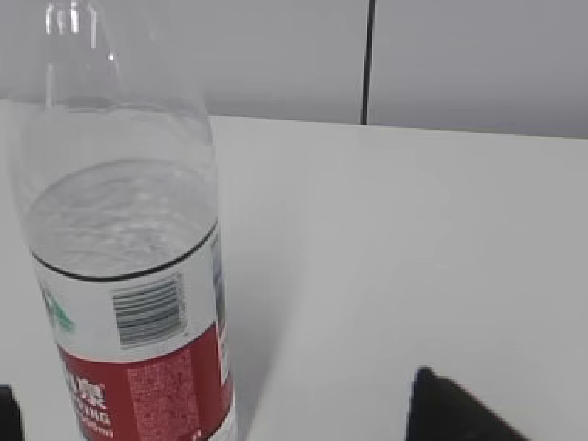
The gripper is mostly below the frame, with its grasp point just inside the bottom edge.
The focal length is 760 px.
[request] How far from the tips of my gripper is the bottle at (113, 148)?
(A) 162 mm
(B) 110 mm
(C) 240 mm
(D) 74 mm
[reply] B
